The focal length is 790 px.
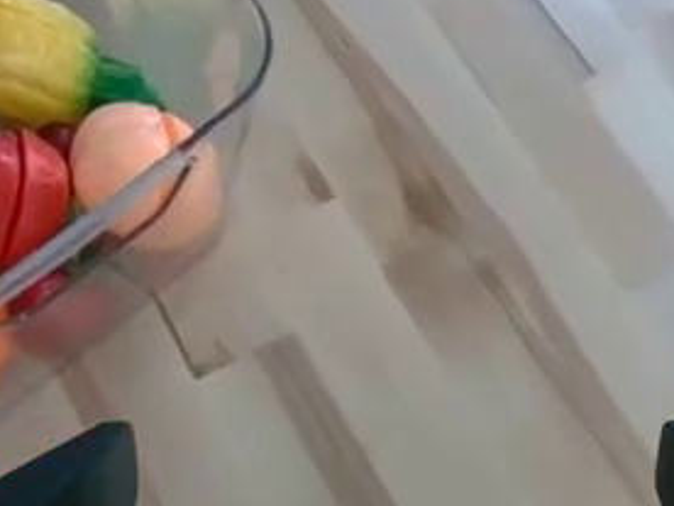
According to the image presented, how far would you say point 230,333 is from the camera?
0.311 m

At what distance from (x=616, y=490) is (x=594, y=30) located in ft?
0.727

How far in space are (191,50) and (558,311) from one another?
196 millimetres

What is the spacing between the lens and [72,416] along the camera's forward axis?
290mm

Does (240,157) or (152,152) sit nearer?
(152,152)

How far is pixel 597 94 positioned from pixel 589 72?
0.041ft

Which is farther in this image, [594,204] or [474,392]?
[594,204]

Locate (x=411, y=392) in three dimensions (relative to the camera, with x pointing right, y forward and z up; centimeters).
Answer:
(2.9, 31.0, -5.5)

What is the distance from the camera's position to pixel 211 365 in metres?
0.305

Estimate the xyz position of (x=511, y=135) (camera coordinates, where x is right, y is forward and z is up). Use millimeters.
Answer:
(79, 366, 52)

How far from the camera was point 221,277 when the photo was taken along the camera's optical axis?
1.051 ft

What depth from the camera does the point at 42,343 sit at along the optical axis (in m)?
0.300

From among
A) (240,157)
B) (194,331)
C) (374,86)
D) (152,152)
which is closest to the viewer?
(152,152)

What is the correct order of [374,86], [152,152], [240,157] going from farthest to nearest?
[374,86] → [240,157] → [152,152]

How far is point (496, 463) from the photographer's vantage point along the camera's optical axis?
302 mm

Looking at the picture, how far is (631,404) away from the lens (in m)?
0.319

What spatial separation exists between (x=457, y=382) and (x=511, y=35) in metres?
0.175

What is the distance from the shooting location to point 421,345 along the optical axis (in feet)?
1.045

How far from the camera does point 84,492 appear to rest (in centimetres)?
8.4

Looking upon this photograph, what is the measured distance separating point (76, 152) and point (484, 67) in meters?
0.193

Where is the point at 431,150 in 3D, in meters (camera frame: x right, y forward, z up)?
(0.042, 0.357, 0.045)

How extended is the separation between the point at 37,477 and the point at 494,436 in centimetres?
24.6
